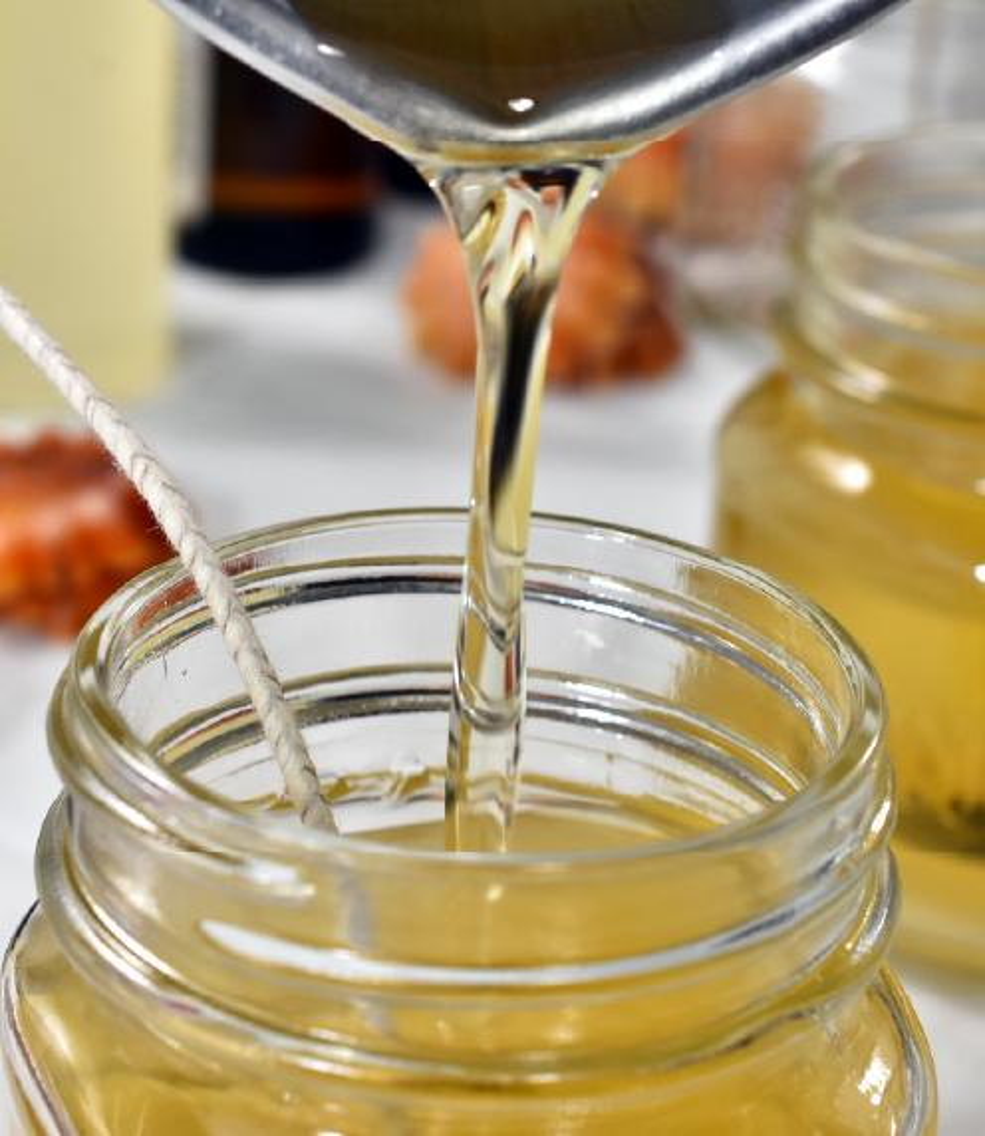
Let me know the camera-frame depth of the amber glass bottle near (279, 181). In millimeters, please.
About 533 mm.
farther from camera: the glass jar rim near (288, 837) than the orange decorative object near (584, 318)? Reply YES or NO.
NO.
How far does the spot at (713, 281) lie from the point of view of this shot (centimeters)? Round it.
About 52 cm.
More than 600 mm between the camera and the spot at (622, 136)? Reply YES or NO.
NO.
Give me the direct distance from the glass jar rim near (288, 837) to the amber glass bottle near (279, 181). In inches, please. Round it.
About 10 in.
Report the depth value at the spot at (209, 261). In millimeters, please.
About 541 mm.
